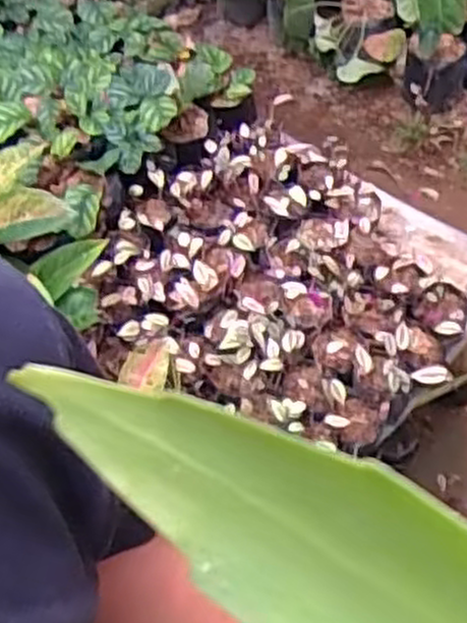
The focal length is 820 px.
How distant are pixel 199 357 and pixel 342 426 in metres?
0.305

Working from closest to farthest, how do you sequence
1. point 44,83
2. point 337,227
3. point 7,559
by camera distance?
point 7,559
point 337,227
point 44,83

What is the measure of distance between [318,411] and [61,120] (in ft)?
3.166

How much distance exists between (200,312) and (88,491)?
1.402 m

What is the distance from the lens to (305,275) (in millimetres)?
1758

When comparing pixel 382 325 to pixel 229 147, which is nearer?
pixel 382 325

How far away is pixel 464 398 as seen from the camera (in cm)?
229.4

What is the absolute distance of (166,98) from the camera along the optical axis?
6.524 feet

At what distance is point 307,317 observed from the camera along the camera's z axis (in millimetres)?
1685

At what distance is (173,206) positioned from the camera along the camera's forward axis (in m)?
1.887

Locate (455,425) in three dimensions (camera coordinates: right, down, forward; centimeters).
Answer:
(61.0, 30.8, 225.7)

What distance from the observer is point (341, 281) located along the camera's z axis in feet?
5.694

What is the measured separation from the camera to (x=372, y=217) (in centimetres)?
185.4

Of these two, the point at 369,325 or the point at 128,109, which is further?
the point at 128,109

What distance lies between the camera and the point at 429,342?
1.664 meters

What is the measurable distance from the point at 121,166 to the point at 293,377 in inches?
26.04

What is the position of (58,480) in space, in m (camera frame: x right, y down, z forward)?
(-0.058, 0.056, 0.282)

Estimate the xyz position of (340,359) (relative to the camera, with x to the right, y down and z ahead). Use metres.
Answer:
(0.212, 0.094, 1.624)

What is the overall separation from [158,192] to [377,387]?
697mm

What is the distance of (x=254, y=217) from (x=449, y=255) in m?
0.468

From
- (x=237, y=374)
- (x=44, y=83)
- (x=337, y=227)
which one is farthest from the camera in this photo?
(x=44, y=83)

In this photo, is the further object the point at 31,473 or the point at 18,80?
the point at 18,80

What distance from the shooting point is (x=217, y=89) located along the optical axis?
2.040 meters
